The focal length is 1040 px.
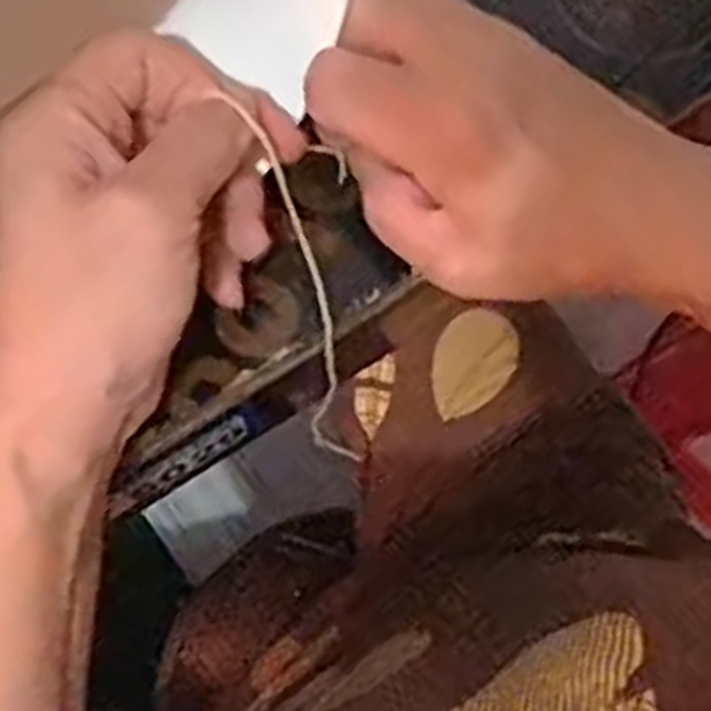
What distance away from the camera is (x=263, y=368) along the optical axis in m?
0.342

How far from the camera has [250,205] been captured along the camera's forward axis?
31.5 centimetres

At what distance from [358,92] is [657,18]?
13.1cm

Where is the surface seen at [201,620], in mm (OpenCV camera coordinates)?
(-103, 174, 679)

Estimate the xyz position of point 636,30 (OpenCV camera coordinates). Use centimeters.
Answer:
(9.7, -11.3, 36.8)

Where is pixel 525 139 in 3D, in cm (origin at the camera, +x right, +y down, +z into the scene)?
(4.6, -5.9, 28.7)

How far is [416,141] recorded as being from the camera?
29.3 cm

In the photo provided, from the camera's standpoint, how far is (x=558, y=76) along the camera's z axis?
1.027 feet

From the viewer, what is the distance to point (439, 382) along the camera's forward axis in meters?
0.584

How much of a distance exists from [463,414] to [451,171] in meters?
0.293

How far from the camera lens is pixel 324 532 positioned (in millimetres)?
750

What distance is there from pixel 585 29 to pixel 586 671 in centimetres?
21.6

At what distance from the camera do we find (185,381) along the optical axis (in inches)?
13.16

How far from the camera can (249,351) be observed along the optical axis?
1.109 ft

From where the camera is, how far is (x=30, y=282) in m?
0.261
